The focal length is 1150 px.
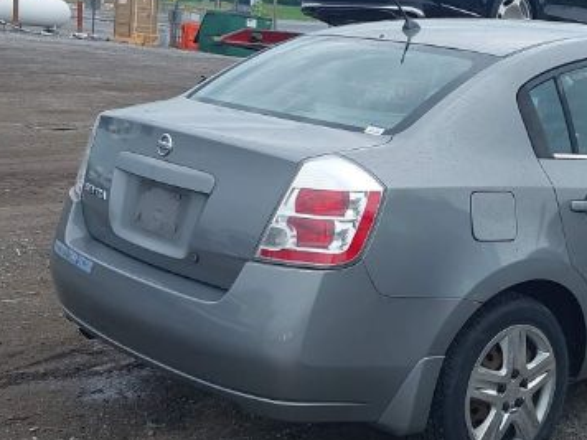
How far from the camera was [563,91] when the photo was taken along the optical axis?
4.38 m

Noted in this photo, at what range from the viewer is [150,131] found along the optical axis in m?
4.19

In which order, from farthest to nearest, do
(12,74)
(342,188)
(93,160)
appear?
(12,74)
(93,160)
(342,188)

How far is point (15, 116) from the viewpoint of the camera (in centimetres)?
1339

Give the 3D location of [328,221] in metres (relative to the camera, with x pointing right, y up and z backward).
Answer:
(0.11, 0.00, -3.64)

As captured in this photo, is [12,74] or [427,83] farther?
[12,74]

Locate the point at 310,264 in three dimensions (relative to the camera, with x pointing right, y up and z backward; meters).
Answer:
(0.06, -0.14, -3.63)

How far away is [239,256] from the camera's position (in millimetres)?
3739

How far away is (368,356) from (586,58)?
1.66 m

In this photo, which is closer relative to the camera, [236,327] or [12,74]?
[236,327]

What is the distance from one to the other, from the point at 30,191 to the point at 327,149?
579cm

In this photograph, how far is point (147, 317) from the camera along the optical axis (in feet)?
13.1

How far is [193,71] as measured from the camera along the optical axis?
21.5 meters

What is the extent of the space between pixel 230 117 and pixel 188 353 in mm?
943

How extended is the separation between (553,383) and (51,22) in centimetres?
3718

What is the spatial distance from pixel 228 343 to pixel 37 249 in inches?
152

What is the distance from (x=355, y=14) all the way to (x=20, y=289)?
188 inches

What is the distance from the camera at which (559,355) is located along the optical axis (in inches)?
165

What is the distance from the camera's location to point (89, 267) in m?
4.29

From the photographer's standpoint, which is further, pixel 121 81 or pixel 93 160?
pixel 121 81

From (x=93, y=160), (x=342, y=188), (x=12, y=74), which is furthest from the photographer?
(x=12, y=74)

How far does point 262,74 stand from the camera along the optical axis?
16.1ft

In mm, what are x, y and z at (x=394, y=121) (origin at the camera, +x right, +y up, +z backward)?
(362, 353, -4074)
